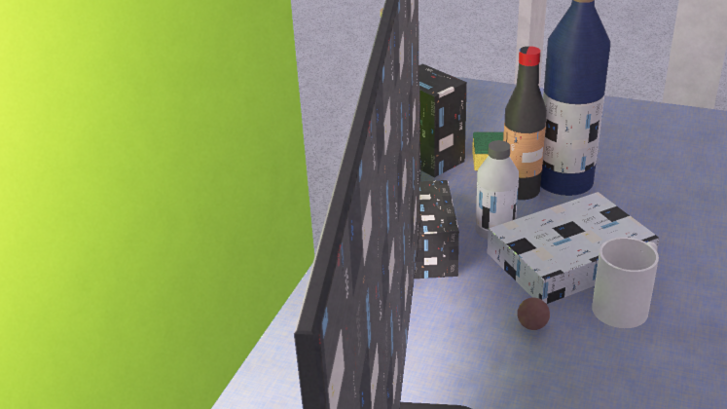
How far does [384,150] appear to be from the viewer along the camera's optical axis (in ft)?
1.950

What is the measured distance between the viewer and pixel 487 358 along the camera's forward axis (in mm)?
1016

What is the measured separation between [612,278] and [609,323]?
0.230ft

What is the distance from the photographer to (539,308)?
1032 mm

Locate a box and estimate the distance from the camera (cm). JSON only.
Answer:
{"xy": [437, 233], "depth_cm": 110.6}

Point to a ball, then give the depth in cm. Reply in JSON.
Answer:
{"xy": [533, 314], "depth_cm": 103.0}

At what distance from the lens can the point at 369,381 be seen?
1.776ft

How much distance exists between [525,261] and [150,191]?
615 millimetres

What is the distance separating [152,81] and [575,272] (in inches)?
27.38

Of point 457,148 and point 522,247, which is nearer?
point 522,247

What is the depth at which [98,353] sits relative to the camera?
4.295 ft

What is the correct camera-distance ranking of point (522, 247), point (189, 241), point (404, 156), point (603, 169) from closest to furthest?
point (404, 156) < point (522, 247) < point (603, 169) < point (189, 241)

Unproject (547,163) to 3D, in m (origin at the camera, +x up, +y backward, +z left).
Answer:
(0.063, -1.288, -0.278)

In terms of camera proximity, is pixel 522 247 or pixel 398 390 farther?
pixel 522 247

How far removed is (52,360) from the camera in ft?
3.964

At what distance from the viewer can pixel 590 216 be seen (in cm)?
117.5

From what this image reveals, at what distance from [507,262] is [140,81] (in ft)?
1.994

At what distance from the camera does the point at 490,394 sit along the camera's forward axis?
3.177 feet

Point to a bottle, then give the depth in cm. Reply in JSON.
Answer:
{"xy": [527, 124], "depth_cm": 122.2}

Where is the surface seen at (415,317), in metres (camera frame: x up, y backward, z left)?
(-0.144, -1.083, -0.065)
